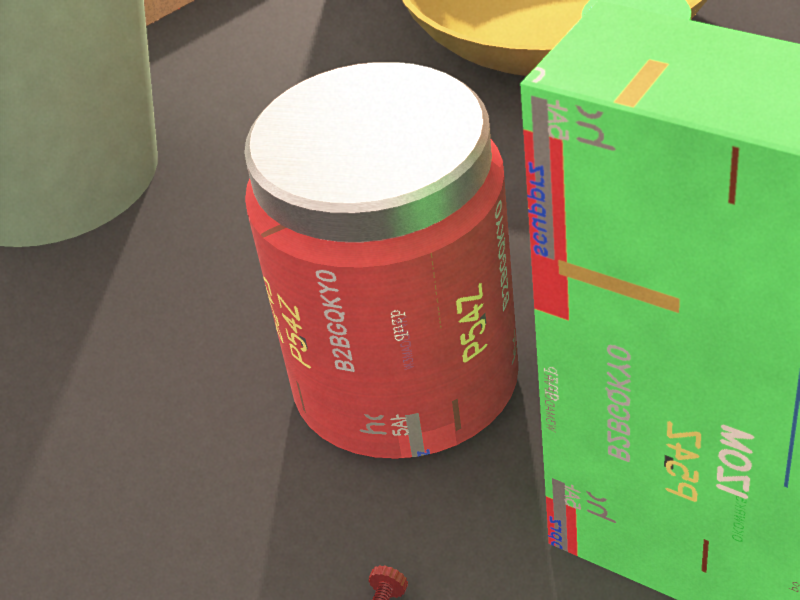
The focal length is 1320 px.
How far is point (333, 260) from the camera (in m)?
0.39
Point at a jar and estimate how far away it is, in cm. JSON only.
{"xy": [386, 256], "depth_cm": 38.4}
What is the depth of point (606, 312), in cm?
33.2
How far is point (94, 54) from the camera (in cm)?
50.6
